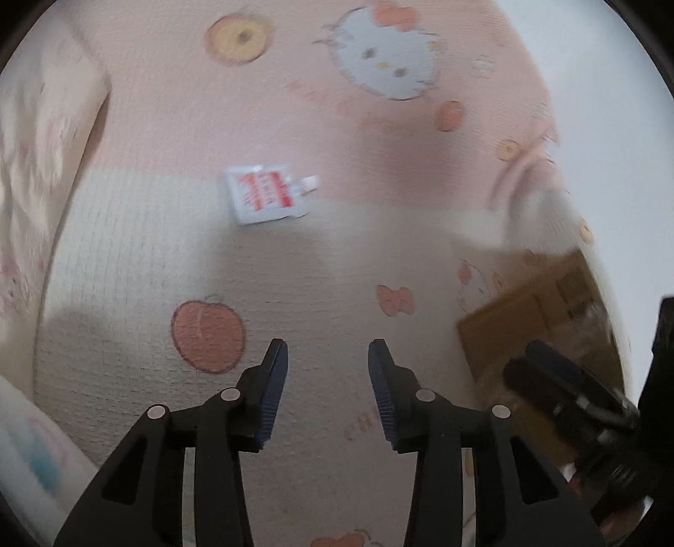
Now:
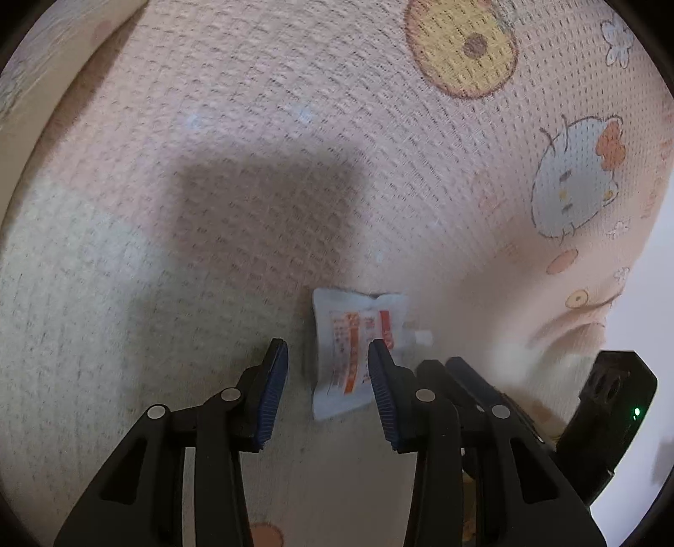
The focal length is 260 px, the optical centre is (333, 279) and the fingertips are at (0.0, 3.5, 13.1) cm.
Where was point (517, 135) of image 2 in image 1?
[300, 54]
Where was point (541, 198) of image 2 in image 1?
[361, 75]
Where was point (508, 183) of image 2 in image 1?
[321, 79]
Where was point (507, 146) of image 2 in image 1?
[299, 62]
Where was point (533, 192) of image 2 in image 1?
[348, 75]
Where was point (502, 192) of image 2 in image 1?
[321, 85]
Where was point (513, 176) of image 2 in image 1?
[320, 73]
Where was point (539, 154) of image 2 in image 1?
[327, 54]
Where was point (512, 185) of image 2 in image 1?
[325, 78]
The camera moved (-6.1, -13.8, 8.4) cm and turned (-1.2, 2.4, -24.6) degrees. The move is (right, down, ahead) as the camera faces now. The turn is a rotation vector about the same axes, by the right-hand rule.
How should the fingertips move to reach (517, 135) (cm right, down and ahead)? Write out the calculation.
In image 1: (300, 54)
Lens distortion: too large to triangulate
Estimated depth ≈ 12.9 cm
Right of the camera ≈ 13.2 cm
Down from the camera ≈ -10.4 cm
Offset = (right, down, depth) - fingertips = (13.2, -10.4, 12.9) - (0.0, 3.5, 13.1) = (13.2, -13.9, -0.2) cm
Is that point where the fingertips would close? no
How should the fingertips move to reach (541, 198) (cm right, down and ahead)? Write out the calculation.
In image 1: (361, 75)
Lens distortion: too large to triangulate
Estimated depth ≈ 18.3 cm
Right of the camera ≈ 20.4 cm
Down from the camera ≈ -7.9 cm
Offset = (right, down, depth) - fingertips = (20.4, -7.9, 18.3) - (0.0, 3.5, 13.1) = (20.4, -11.4, 5.2) cm
Is that point where the fingertips would close? no
